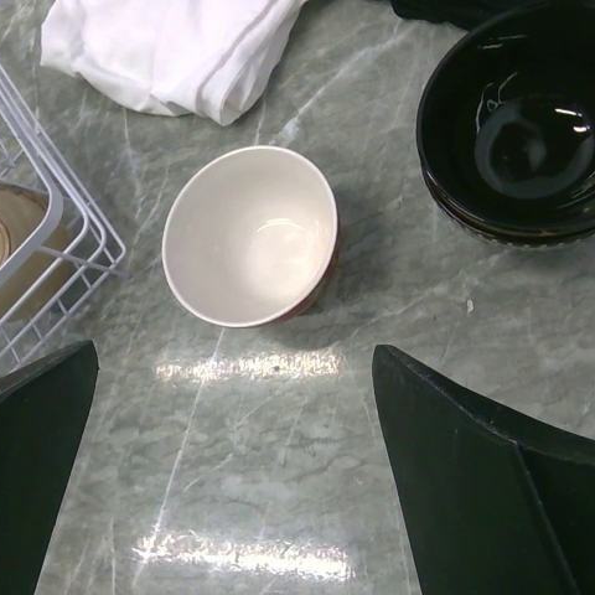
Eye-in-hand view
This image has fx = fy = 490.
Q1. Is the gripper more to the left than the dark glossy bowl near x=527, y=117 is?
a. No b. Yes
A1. b

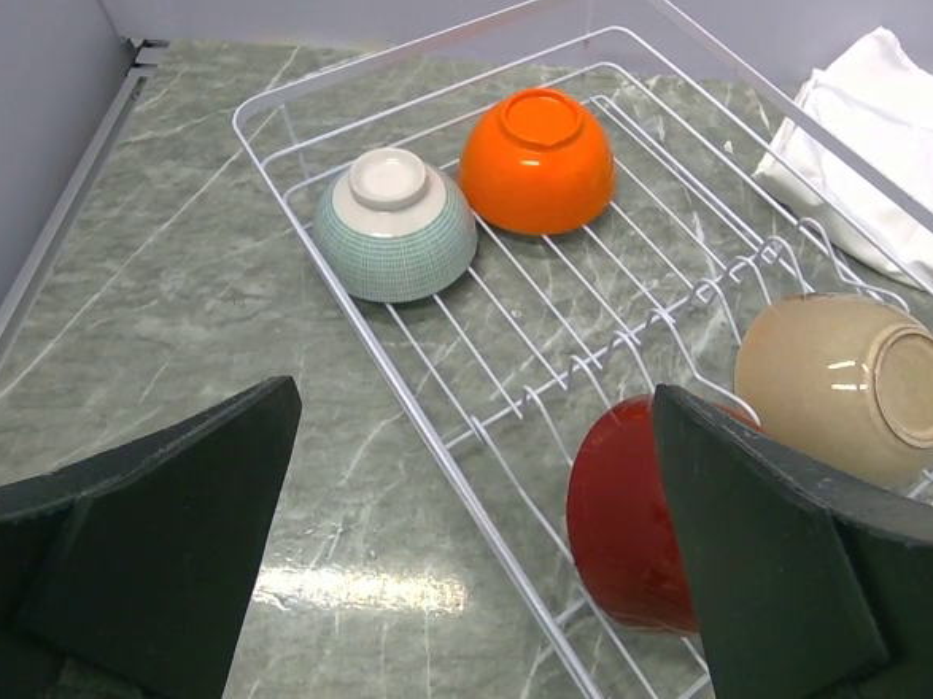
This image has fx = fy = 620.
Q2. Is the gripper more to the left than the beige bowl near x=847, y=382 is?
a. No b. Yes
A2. b

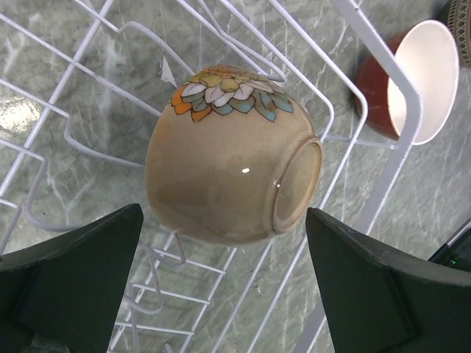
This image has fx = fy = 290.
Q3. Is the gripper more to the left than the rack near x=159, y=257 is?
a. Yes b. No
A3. b

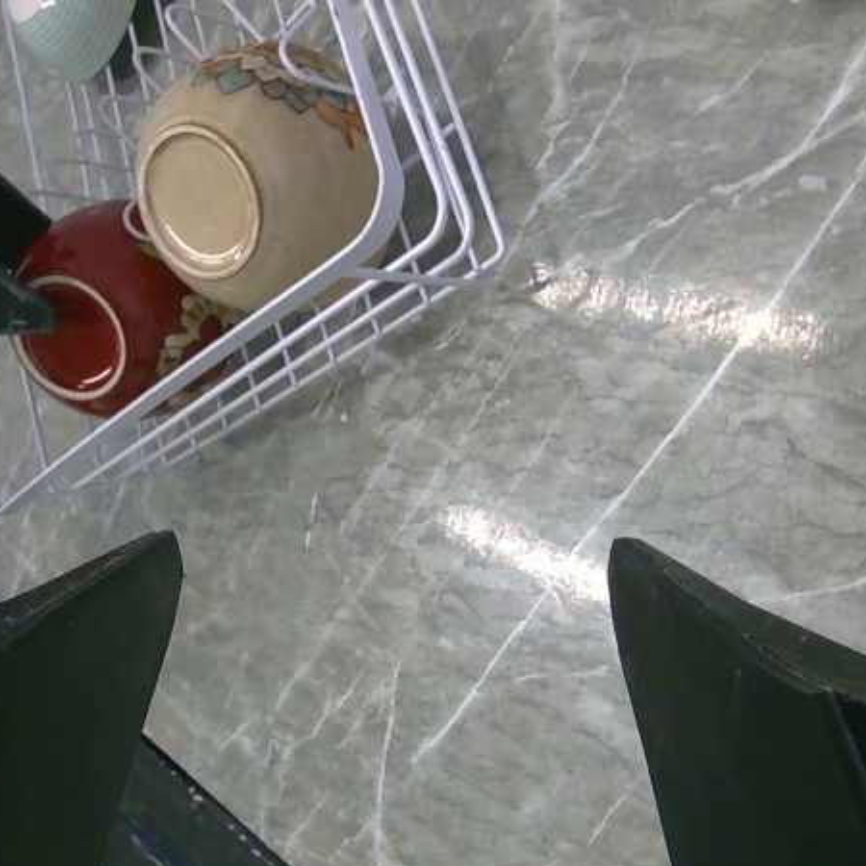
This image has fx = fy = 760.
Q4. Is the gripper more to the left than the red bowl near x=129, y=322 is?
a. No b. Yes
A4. a

